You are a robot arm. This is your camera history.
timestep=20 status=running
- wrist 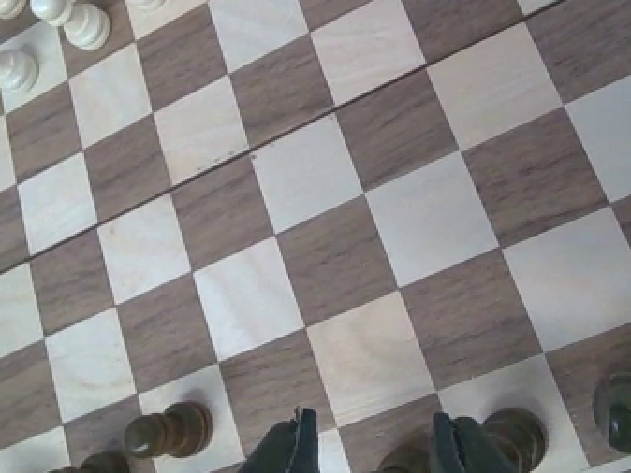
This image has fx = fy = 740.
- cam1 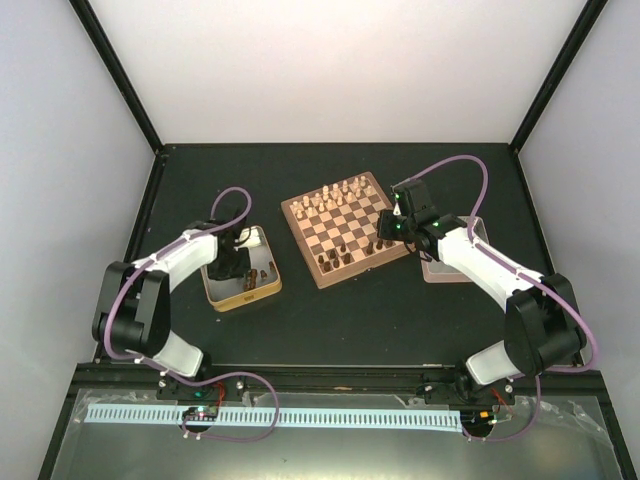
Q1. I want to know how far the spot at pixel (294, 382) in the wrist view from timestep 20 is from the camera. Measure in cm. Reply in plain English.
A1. Looking through the camera, the spot at pixel (294, 382) in the wrist view from timestep 20 is about 21.5 cm away.

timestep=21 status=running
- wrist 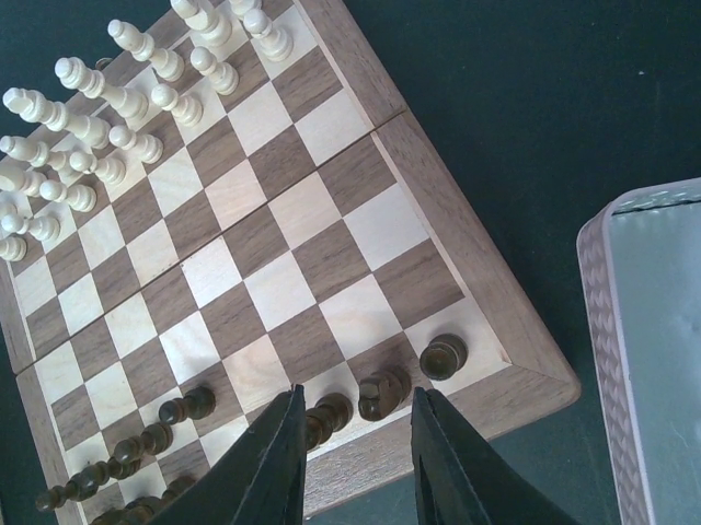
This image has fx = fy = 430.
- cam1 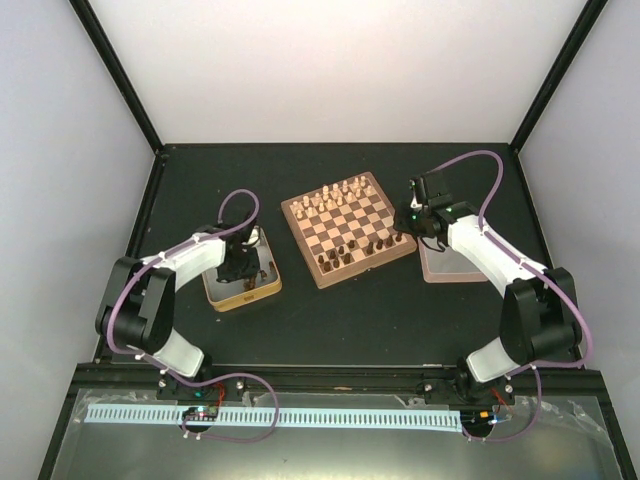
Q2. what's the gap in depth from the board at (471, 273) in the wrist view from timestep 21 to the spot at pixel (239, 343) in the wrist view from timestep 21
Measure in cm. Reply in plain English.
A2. Compared with the board at (471, 273) in the wrist view from timestep 21, the spot at pixel (239, 343) in the wrist view from timestep 21 is farther from the lens by 3.5 cm.

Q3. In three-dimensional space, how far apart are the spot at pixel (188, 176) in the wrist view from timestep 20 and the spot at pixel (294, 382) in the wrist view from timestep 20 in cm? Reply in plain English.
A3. A string stretched from the spot at pixel (188, 176) in the wrist view from timestep 20 to the spot at pixel (294, 382) in the wrist view from timestep 20 would measure 7.5 cm.

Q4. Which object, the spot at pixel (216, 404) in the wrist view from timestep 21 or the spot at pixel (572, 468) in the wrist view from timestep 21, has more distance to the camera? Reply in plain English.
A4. Of the spot at pixel (216, 404) in the wrist view from timestep 21 and the spot at pixel (572, 468) in the wrist view from timestep 21, the one sitting further away is the spot at pixel (216, 404) in the wrist view from timestep 21.

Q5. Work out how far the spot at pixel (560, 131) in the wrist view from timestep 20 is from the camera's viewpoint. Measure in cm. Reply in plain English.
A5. The range from the camera to the spot at pixel (560, 131) in the wrist view from timestep 20 is 19.4 cm.

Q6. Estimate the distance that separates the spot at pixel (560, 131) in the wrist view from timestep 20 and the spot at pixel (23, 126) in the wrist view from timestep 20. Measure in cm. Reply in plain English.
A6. As the crow flies, the spot at pixel (560, 131) in the wrist view from timestep 20 to the spot at pixel (23, 126) in the wrist view from timestep 20 is 19.1 cm.

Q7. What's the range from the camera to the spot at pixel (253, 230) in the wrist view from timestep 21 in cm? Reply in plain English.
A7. The spot at pixel (253, 230) in the wrist view from timestep 21 sits 22.0 cm from the camera.

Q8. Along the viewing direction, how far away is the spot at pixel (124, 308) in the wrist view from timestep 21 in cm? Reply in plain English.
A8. The spot at pixel (124, 308) in the wrist view from timestep 21 is at a depth of 24.4 cm.

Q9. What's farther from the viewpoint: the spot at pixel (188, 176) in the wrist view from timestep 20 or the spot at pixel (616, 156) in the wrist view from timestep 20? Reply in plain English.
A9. When the spot at pixel (188, 176) in the wrist view from timestep 20 and the spot at pixel (616, 156) in the wrist view from timestep 20 are compared by camera distance, the farther is the spot at pixel (188, 176) in the wrist view from timestep 20.

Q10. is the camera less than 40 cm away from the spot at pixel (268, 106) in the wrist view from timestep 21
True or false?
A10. True.

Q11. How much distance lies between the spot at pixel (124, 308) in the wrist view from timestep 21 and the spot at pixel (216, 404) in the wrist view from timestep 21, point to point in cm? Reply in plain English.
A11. The real-world distance between the spot at pixel (124, 308) in the wrist view from timestep 21 and the spot at pixel (216, 404) in the wrist view from timestep 21 is approximately 8.0 cm.

